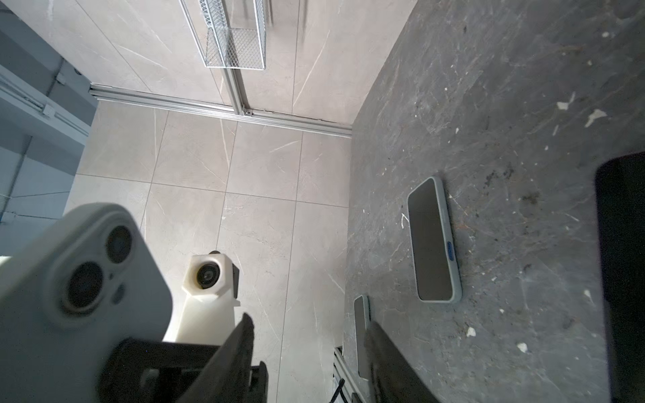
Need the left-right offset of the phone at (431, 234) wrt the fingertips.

Right 16.4 cm.

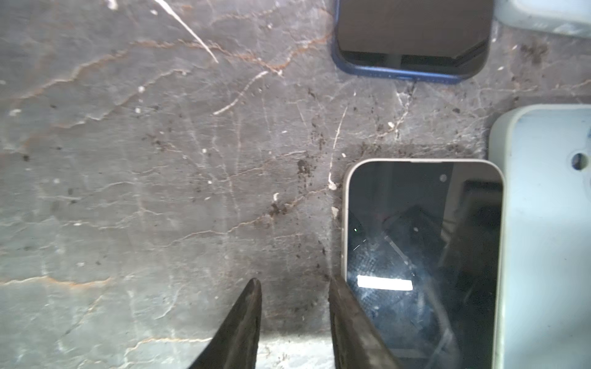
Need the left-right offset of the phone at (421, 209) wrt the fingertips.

Right 5.9 cm.

